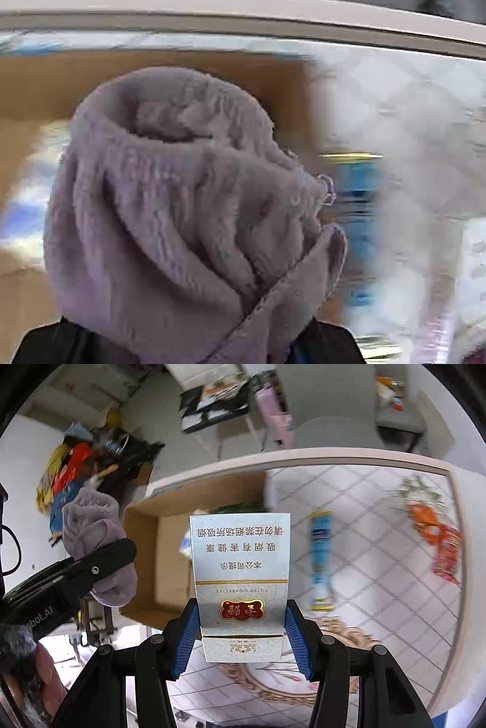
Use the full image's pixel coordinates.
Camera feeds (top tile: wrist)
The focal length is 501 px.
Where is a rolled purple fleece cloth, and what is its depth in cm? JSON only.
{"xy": [189, 243], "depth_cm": 8.9}
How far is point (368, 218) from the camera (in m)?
0.39
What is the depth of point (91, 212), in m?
0.09
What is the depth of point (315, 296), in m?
0.09
